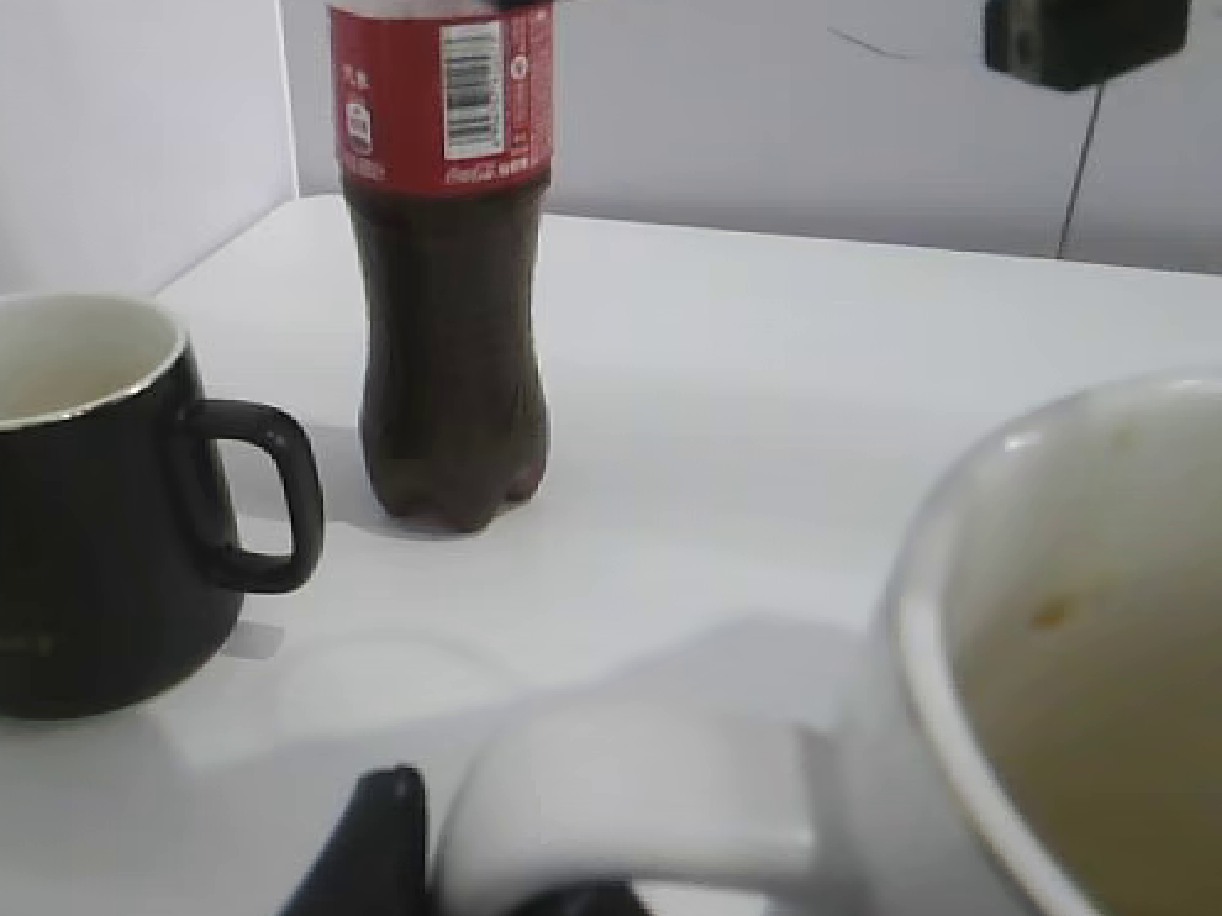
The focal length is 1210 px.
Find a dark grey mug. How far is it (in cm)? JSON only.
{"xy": [50, 504], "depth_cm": 29.2}
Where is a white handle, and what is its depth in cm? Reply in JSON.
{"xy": [630, 786], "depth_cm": 8.9}
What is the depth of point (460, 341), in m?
0.363
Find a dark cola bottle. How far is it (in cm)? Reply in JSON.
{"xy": [445, 260], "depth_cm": 34.5}
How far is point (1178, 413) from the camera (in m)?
0.107
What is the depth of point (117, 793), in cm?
30.2
